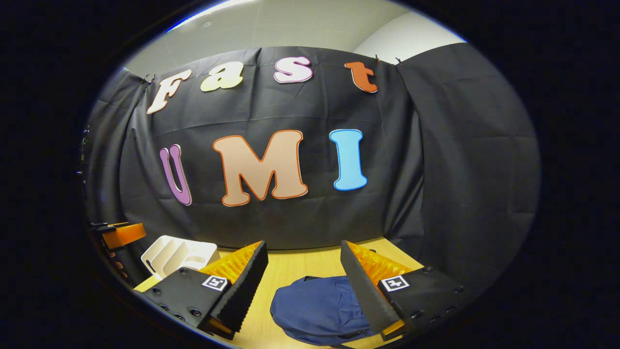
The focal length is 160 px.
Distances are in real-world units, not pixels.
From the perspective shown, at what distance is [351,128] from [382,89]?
0.52 meters

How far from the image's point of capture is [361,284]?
3.00 inches

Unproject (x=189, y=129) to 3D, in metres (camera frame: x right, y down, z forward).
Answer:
(-0.524, -0.245, 0.496)

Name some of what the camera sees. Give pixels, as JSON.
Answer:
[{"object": "bookshelf", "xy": [177, 252]}, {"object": "schoolbag", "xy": [317, 309]}, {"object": "plain off-white ceiling", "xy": [290, 23]}]

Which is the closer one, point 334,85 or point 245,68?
point 245,68

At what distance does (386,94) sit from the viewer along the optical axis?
0.80 meters

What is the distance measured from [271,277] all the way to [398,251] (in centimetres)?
57.3

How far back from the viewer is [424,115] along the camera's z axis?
714 millimetres

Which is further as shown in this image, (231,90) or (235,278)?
(231,90)

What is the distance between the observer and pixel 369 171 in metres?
0.69

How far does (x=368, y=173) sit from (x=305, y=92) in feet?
1.71

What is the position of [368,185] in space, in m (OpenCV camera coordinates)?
(0.276, 0.033, 0.674)

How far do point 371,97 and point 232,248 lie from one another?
124.3 cm

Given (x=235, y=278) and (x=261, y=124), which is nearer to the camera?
(x=235, y=278)

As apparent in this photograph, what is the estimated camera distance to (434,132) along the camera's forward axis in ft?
2.15

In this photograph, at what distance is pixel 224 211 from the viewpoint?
57.8cm

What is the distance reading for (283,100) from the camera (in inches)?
23.29

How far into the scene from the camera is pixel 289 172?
605 mm
